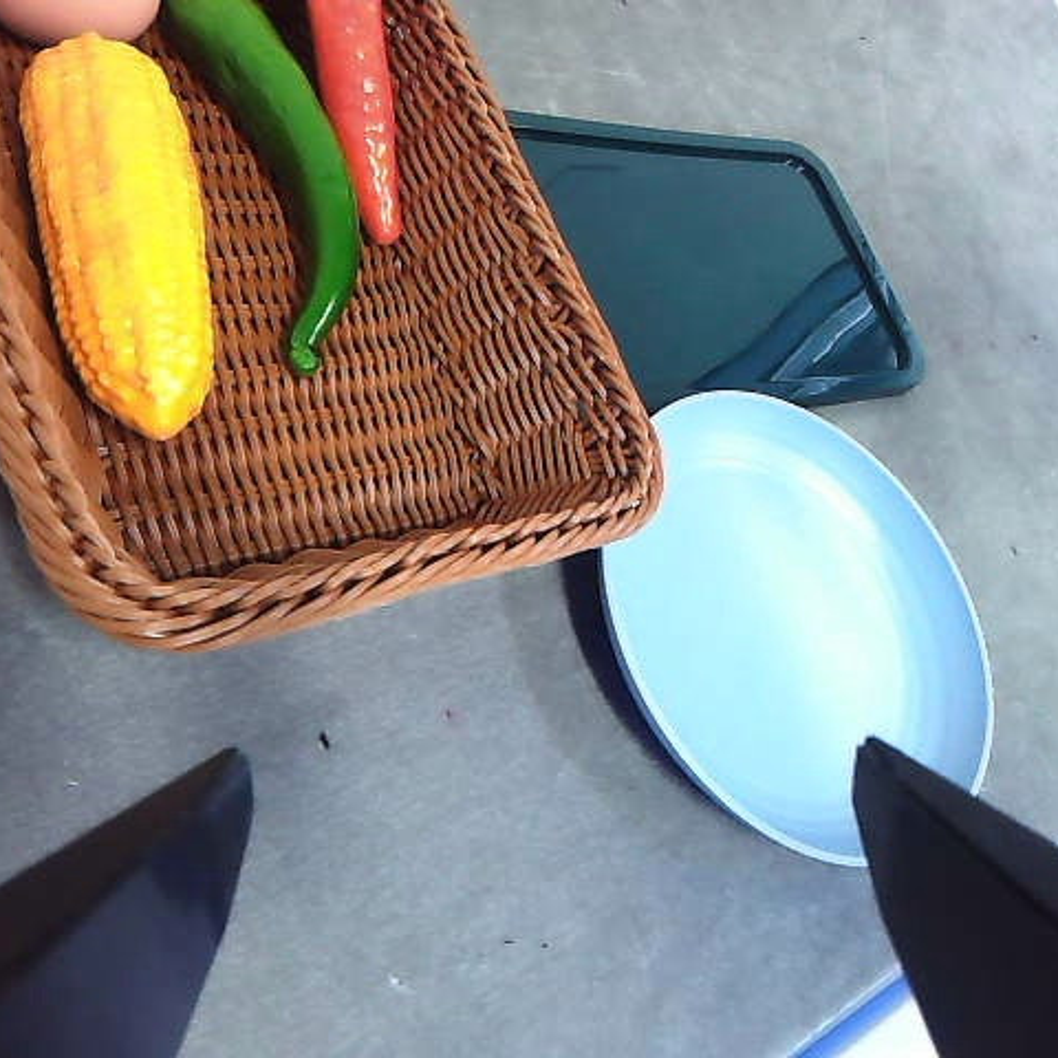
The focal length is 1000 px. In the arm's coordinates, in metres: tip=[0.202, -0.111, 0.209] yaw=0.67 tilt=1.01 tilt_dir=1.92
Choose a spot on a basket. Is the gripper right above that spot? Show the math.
Basket: pixel (386, 472)
Going straight down, the gripper lands at: (237, 997)
Gap right in the image ≈ 0.018 m
Gap up in the image ≈ 0.166 m
Image right, in the arm's axes = (cos(yaw), sin(yaw)) = (cos(0.67), sin(0.67)) = (0.784, 0.621)
Image up, in the arm's axes = (-sin(yaw), cos(yaw)) = (-0.621, 0.784)
Move = gap right × image right + gap up × image up = 0.018 × (0.784, 0.621) + 0.166 × (-0.621, 0.784) = (-0.089, 0.141) m
Target = tip + move = (0.202, -0.111) + (-0.089, 0.141) = (0.113, 0.030) m
Distance to move = √((-0.089)² + 0.141²) = 0.167 m
Lined up (within 0.02 m)? 0.167 ≥ 0.02, so no
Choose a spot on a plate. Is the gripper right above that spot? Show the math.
Plate: pixel (803, 616)
Going straight down, the gripper lands at: (237, 997)
Gap right in the image ≈ 0.212 m
Gap up in the image ≈ 0.163 m
Image right, in the arm's axes = (cos(yaw), sin(yaw)) = (cos(0.67), sin(0.67)) = (0.784, 0.621)
Image up, in the arm's axes = (-sin(yaw), cos(yaw)) = (-0.621, 0.784)
Move = gap right × image right + gap up × image up = 0.212 × (0.784, 0.621) + 0.163 × (-0.621, 0.784) = (0.065, 0.259) m
Target = tip + move = (0.202, -0.111) + (0.065, 0.259) = (0.267, 0.148) m
Distance to move = √(0.065² + 0.259²) = 0.267 m
Lined up (within 0.02 m)? 0.267 ≥ 0.02, so no
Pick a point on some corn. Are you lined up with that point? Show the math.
Corn: pixel (120, 225)
Going straight down, the gripper lands at: (237, 997)
Gap right in the image ≈ -0.080 m
Gap up in the image ≈ 0.184 m
Image right, in the arm's axes = (cos(yaw), sin(yaw)) = (cos(0.67), sin(0.67)) = (0.784, 0.621)
Image up, in the arm's axes = (-sin(yaw), cos(yaw)) = (-0.621, 0.784)
Move = gap right × image right + gap up × image up = -0.080 × (0.784, 0.621) + 0.184 × (-0.621, 0.784) = (-0.177, 0.095) m
Target = tip + move = (0.202, -0.111) + (-0.177, 0.095) = (0.025, -0.016) m
Distance to move = √((-0.177)² + 0.095²) = 0.201 m
Lined up (within 0.02 m)? 0.201 ≥ 0.02, so no
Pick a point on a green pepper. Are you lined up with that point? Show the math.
Green pepper: pixel (289, 155)
Going straight down, the gripper lands at: (237, 997)
Gap right in the image ≈ -0.039 m, ignoring height (the point only appears right of the landing spot because of the viewpoint)
Gap up in the image ≈ 0.265 m
Image right, in the arm's axes = (cos(yaw), sin(yaw)) = (cos(0.67), sin(0.67)) = (0.784, 0.621)
Image up, in the arm's axes = (-sin(yaw), cos(yaw)) = (-0.621, 0.784)
Move = gap right × image right + gap up × image up = -0.039 × (0.784, 0.621) + 0.265 × (-0.621, 0.784) = (-0.195, 0.184) m
Target = tip + move = (0.202, -0.111) + (-0.195, 0.184) = (0.007, 0.073) m
Distance to move = √((-0.195)² + 0.184²) = 0.268 m
Lined up (within 0.02 m)? 0.268 ≥ 0.02, so no
